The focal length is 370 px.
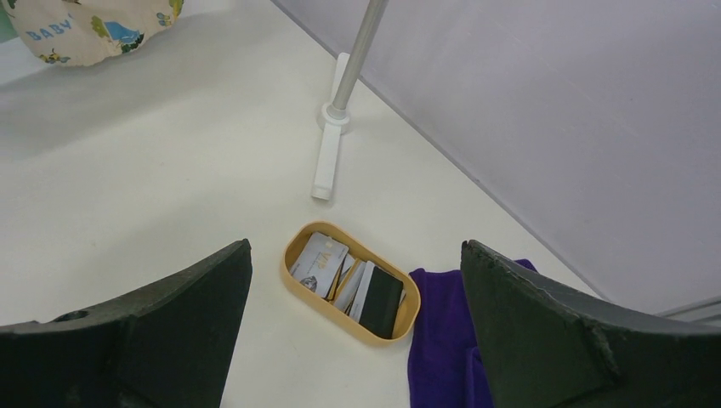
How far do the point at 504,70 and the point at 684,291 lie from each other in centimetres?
47.0

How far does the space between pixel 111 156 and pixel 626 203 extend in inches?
30.52

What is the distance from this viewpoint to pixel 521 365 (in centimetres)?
9.4

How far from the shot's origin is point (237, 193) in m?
0.532

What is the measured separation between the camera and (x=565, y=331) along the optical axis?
7.4 cm

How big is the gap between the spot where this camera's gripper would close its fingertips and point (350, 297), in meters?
0.343

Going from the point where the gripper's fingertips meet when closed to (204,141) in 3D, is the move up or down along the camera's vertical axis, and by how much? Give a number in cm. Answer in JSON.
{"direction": "up", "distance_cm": 11.4}

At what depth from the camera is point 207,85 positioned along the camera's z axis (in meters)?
0.621

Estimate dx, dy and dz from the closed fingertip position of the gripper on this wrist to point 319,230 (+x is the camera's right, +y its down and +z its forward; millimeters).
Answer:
(-53, 19, 366)

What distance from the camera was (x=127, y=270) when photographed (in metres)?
0.429

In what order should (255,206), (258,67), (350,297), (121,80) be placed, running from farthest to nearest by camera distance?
(258,67) > (121,80) > (255,206) > (350,297)

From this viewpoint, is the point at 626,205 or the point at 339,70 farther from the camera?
the point at 339,70

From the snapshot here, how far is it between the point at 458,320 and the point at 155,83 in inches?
23.48

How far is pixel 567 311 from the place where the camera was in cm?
7.6

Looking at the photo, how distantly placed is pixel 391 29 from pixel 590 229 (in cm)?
51.5

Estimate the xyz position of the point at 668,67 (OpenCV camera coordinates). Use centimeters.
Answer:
(40.3, -17.9, 47.4)

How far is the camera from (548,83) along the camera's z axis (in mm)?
572

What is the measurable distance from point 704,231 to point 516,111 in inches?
12.80

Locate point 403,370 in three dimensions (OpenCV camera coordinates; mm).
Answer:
(58, 213, 473)

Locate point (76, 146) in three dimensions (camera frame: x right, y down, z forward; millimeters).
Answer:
(-378, -79, 488)

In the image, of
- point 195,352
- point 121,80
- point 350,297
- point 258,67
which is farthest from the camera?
point 258,67

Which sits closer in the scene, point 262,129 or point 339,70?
point 262,129

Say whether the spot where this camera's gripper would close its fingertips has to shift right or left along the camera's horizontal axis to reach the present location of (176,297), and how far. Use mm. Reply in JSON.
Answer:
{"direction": "left", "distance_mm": 42}

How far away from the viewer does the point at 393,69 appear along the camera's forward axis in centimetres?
74.0

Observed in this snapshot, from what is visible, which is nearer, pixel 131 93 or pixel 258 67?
pixel 131 93

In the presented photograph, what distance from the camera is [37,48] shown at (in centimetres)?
48.7

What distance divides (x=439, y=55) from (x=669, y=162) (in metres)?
0.393
